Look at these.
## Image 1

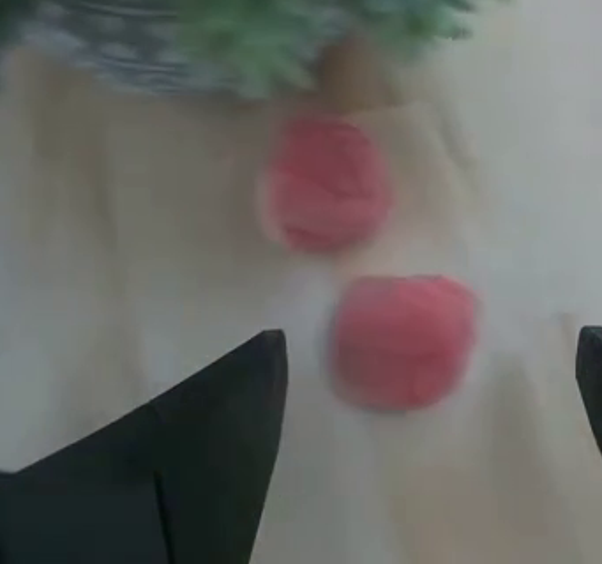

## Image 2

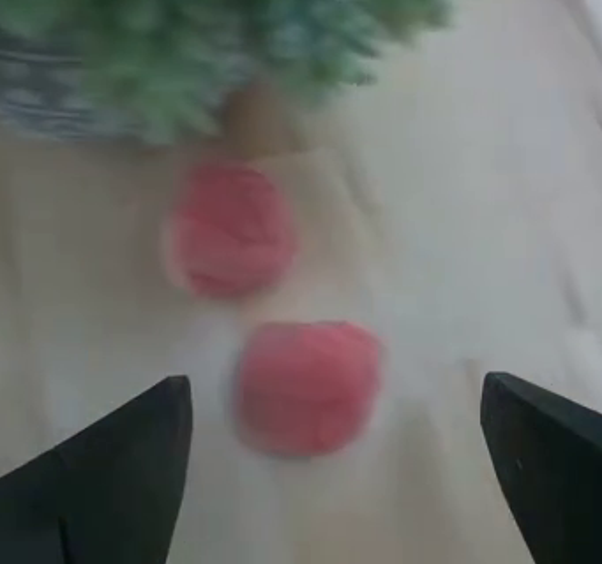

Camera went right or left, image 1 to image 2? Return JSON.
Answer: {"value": "right"}
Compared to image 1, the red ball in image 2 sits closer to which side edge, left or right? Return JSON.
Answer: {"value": "left"}
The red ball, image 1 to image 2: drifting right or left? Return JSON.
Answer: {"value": "left"}
